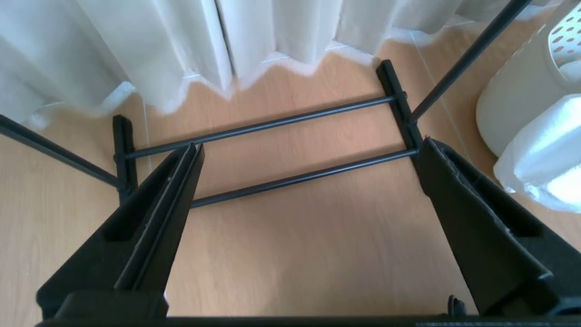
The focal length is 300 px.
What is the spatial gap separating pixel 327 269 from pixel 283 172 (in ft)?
0.87

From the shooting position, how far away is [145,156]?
79.4 cm

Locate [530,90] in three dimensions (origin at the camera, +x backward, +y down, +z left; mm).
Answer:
(-610, -154, -509)

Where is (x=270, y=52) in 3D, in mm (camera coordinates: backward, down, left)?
(-829, -314, 48)

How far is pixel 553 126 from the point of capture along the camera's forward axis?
51.5 centimetres

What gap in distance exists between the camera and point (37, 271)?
69.4 centimetres

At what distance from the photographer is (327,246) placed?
0.72 m

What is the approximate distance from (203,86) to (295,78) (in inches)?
10.63

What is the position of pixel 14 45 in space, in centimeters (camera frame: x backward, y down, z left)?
(-56.6, -22.8, 52.5)

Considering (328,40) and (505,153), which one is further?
(328,40)

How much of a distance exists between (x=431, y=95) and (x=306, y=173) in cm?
34.6

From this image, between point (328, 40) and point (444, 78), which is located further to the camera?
point (328, 40)

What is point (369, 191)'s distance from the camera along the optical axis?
0.77 metres

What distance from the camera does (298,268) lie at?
699 millimetres

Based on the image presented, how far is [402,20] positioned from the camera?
87.4 cm

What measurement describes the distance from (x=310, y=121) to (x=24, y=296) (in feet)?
2.65

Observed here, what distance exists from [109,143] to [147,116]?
123mm

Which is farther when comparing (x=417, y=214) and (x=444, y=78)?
(x=417, y=214)

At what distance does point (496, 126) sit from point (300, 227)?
56.0 centimetres

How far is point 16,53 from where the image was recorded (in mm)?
593

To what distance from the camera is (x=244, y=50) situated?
2.407 ft
